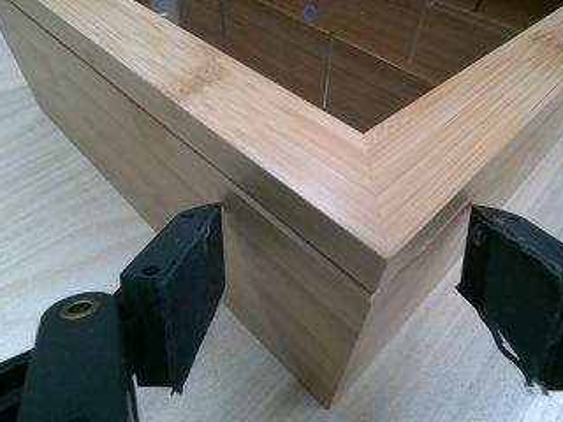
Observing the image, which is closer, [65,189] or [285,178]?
[285,178]

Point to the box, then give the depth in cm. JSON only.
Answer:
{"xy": [326, 166], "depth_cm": 7.6}

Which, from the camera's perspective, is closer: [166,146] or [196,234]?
[196,234]

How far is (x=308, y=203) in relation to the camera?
0.07 metres

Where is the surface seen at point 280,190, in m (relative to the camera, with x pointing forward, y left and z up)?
(0.075, 0.000, 0.004)

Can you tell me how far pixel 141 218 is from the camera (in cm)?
18.5

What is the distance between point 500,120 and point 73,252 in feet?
0.56

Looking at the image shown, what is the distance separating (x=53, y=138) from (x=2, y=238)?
7.0 cm

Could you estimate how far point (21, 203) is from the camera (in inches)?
7.51

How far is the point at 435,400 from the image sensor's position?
13.3 cm

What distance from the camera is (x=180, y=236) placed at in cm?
7.8

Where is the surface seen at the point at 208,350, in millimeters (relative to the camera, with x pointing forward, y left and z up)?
(146, 27, -53)

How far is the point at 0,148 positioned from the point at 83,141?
5.5 cm

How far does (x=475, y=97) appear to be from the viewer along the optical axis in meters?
0.10

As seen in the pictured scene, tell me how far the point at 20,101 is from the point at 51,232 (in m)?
0.12

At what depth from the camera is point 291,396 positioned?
135 mm

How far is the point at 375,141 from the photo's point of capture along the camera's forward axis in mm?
82

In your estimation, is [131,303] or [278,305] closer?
[131,303]
